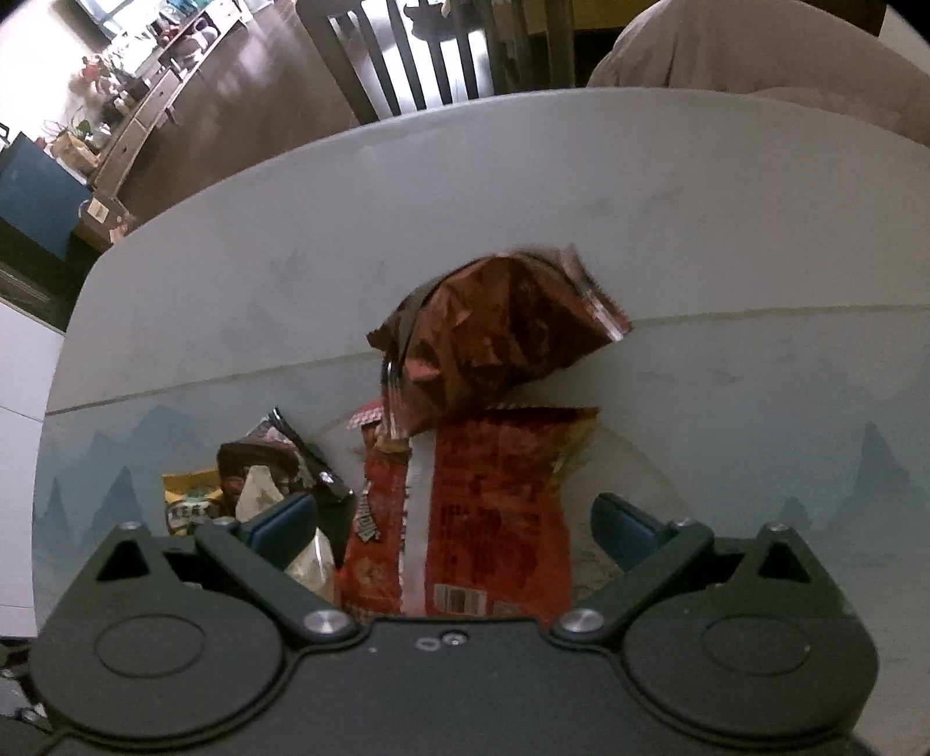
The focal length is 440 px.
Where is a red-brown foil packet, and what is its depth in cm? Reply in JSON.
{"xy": [492, 326], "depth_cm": 14.2}
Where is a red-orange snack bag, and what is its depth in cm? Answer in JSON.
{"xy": [460, 521], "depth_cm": 15.1}
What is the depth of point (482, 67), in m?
1.345
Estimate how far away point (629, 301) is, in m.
0.187
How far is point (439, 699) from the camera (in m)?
0.043
